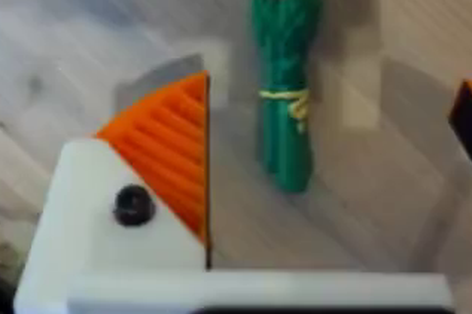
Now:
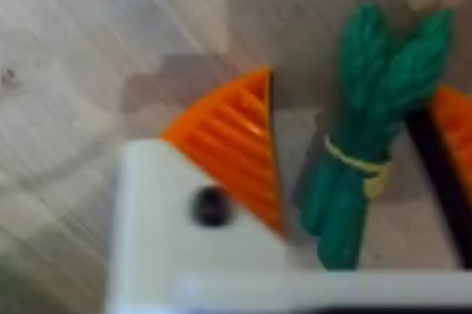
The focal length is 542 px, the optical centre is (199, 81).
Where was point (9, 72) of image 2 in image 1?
[36, 77]
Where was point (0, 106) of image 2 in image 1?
[32, 107]
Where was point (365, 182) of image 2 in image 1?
[290, 106]
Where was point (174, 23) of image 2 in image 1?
[138, 25]
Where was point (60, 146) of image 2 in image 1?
[75, 133]
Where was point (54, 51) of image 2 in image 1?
[63, 59]
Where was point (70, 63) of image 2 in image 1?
[75, 66]
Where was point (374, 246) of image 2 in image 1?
[339, 193]
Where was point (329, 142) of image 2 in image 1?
[264, 91]
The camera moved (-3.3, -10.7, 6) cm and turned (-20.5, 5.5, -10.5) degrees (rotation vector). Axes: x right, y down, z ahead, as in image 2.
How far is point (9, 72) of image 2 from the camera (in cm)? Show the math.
In image 1: (36, 77)
Lens distortion: small
With the camera's turn undone = (36, 77) rotated by (20.5, -5.5, 10.5) degrees = (-16, -169)
Parallax in y = -169 - 72 = -241 px
Pixels from centre = -169 - 81 = -250 px
Depth = (focal length × move down - pixels from centre × move ahead) / parallax = (542 × (-10.7) - (-250) × 6) / (-241) = (-5799.4 - (-1500)) / (-241) = -4299.4 / (-241) = 17.8 cm
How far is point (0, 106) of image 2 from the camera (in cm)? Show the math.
In image 1: (32, 107)
Lens distortion: small
With the camera's turn undone = (32, 107) rotated by (20.5, -5.5, 10.5) degrees = (-23, -135)
Parallax in y = -135 - 106 = -241 px
Pixels from centre = -135 - 81 = -216 px
Depth = (focal length × move down - pixels from centre × move ahead) / parallax = (542 × (-10.7) - (-216) × 6) / (-241) = (-5799.4 - (-1296)) / (-241) = -4503.4 / (-241) = 18.7 cm
